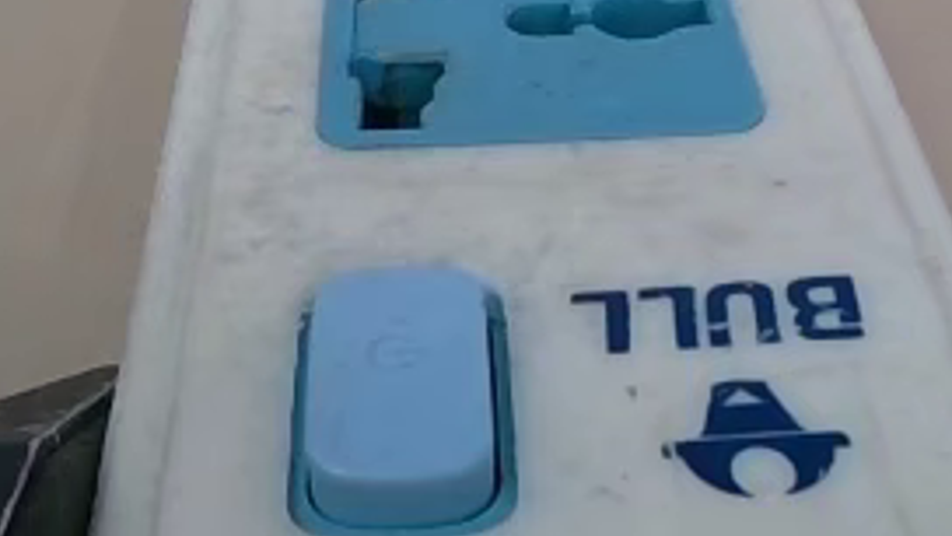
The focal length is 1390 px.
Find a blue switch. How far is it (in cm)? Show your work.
Position in the image: (397, 401)
Endpoints: (295, 401), (505, 401)
Size in the image = 505 - 295 = 210 px
Actual size ≈ 1.1 cm
Depth = focal length · actual size / size in the image = 1390 · 1.1 / 210 = 7.3 cm
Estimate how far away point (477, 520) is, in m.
0.073
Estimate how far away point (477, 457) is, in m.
0.073
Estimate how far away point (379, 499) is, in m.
0.072
